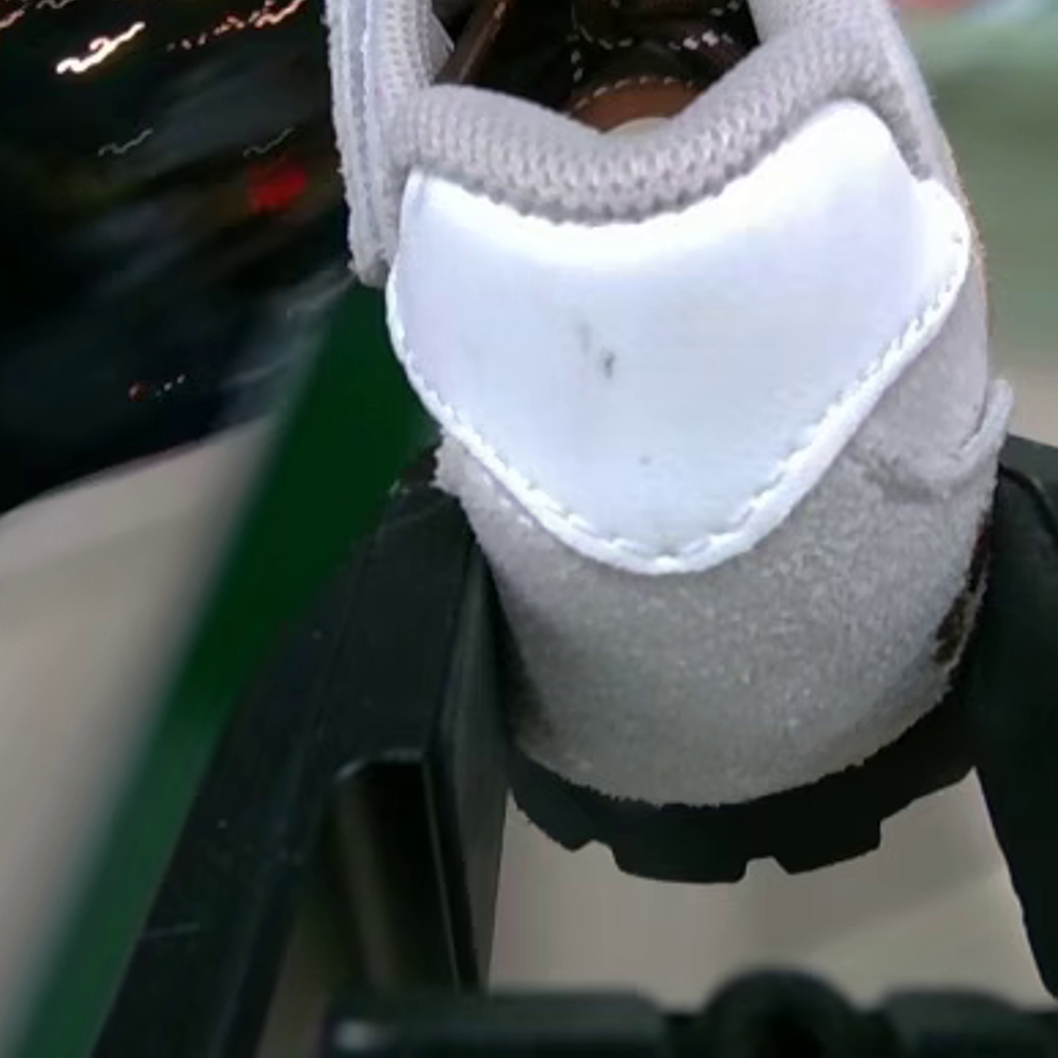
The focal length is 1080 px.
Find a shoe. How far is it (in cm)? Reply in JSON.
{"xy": [665, 403], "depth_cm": 6.4}
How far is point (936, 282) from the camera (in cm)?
6.9
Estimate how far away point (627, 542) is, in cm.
6.8
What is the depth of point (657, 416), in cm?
6.5
